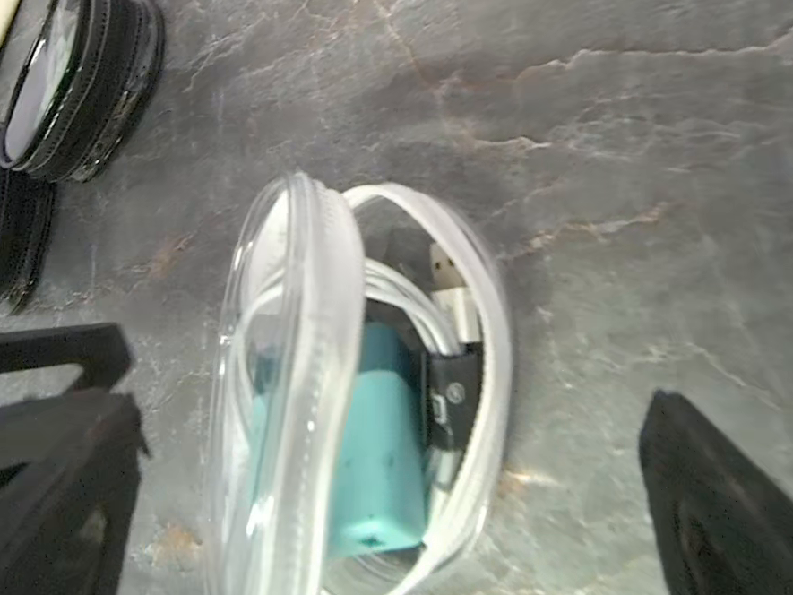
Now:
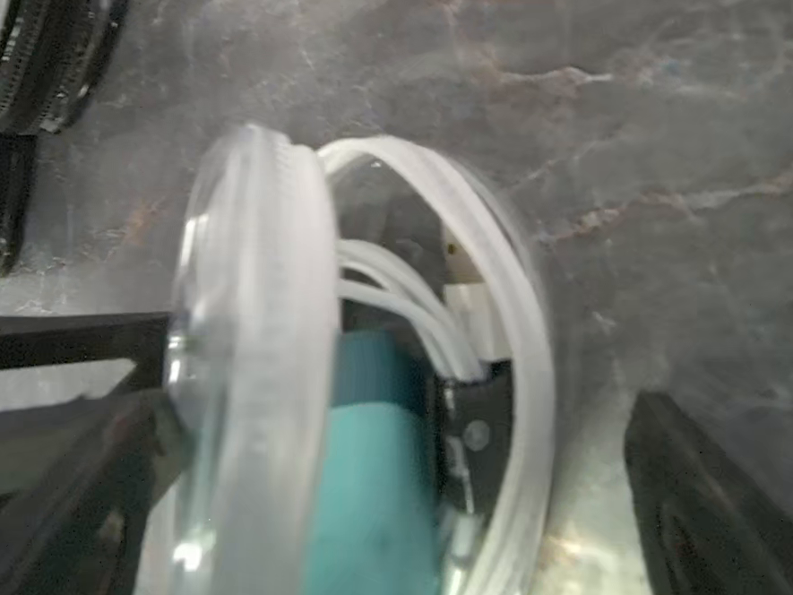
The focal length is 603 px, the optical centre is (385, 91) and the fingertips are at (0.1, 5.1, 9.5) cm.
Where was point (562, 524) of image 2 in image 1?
[515, 461]
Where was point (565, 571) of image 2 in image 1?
[519, 495]
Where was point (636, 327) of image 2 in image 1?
[565, 315]
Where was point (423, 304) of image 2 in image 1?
[420, 303]
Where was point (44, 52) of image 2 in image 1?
[88, 111]
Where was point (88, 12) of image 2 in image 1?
[128, 79]
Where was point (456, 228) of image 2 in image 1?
[447, 249]
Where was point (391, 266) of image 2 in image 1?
[394, 277]
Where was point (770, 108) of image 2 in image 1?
[646, 167]
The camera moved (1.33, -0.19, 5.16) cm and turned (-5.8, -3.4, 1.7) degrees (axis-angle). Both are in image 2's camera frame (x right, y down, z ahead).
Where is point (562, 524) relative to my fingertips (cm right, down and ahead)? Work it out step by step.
In image 1: (515, 461)
Lens distortion: small
Without the rotation = (515, 461) rotated by (5.8, 3.4, -1.7) degrees = (555, 382)
Parallax in y = 382 - 524 = -142 px
Pixels from centre = 382 - 91 = 291 px
Depth = (focal length * move down - pixels from centre * move ahead) / parallax = (603 * (-0.19) - 291 * 5.16) / (-142) = (-114.57 - 1501.56) / (-142) = -1616.13 / (-142) = 11.4 cm
Right of the camera: about 3.3 cm
Down from the camera: about 7.7 cm
From the fingertips = (right, down, depth) - fingertips = (3.3, 7.7, 11.4) - (0.1, 5.1, 9.5) = (3.2, 2.6, 1.9) cm
Between the fingers? no
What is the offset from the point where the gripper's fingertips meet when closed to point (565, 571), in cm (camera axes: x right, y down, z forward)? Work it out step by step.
In image 1: (519, 495)
Lens distortion: small
Without the rotation = (519, 495) rotated by (5.8, 3.4, -1.7) degrees = (559, 413)
Parallax in y = 413 - 571 = -158 px
Pixels from centre = 413 - 91 = 322 px
Depth = (focal length * move down - pixels from centre * move ahead) / parallax = (603 * (-0.19) - 322 * 5.16) / (-158) = (-114.57 - 1661.52) / (-158) = -1776.09 / (-158) = 11.2 cm
Right of the camera: about 3.4 cm
Down from the camera: about 8.3 cm
From the fingertips = (right, down, depth) - fingertips = (3.4, 8.3, 11.2) - (0.1, 5.1, 9.5) = (3.3, 3.2, 1.7) cm
Between the fingers? no
